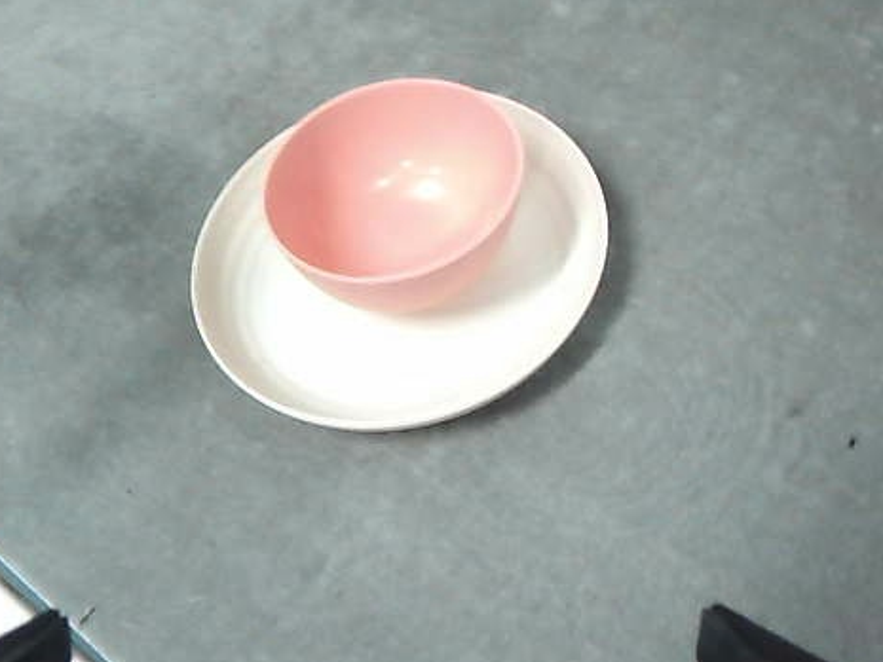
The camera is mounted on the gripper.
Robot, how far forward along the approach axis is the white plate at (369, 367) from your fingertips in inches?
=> 11.1
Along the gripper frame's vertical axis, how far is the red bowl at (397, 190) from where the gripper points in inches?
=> up by 1.1
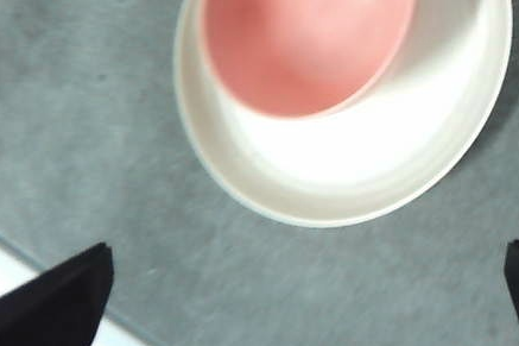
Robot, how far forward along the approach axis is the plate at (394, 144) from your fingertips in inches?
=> 6.6
